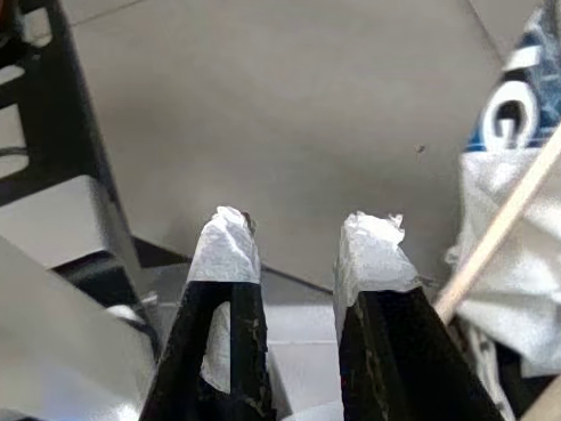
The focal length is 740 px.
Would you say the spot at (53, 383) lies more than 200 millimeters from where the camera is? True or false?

true

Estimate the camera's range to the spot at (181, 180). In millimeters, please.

approx. 993 millimeters

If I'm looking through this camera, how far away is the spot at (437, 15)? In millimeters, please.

approx. 1063 millimeters

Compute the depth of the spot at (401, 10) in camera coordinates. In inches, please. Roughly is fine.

approx. 42 inches

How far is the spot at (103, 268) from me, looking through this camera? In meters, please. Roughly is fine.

approx. 0.42 meters

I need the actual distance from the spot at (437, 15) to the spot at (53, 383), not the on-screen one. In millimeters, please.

approx. 899 millimeters

